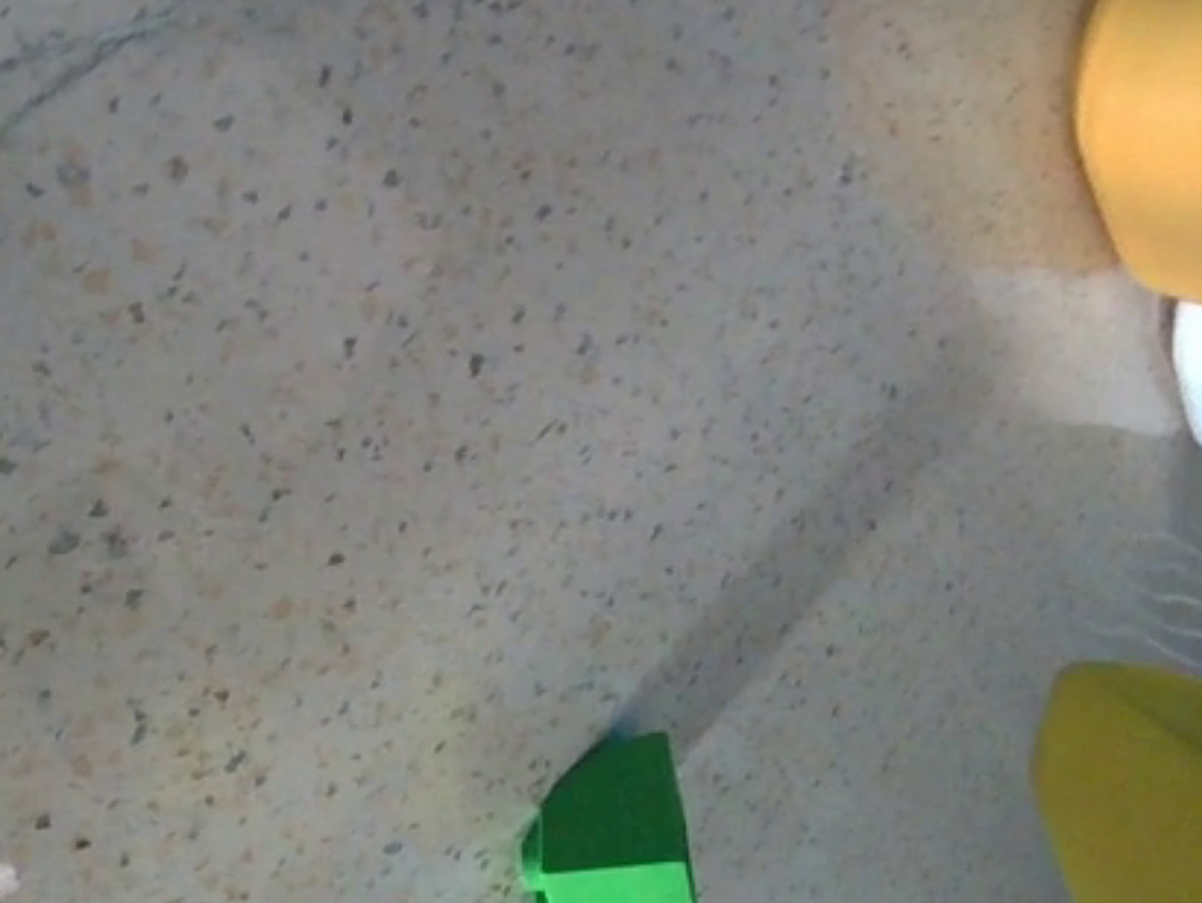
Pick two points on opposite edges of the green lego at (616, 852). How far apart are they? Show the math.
Real size ≈ 3.3 cm
Endpoints: (524, 867), (686, 842)
Apparent size = √((686 - 524)² + (867 - 842)²) = 164 px
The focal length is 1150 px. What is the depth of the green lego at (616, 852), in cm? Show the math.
Depth = focal length · real size / apparent size = 1150 · 3.3 / 164 = 23.1 cm
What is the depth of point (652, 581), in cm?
24.7
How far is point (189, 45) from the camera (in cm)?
14.7
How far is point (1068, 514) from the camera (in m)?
0.421
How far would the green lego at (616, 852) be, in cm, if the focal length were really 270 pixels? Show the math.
Depth = focal length · real size / apparent size = 270 · 3.3 / 164 = 5.4 cm
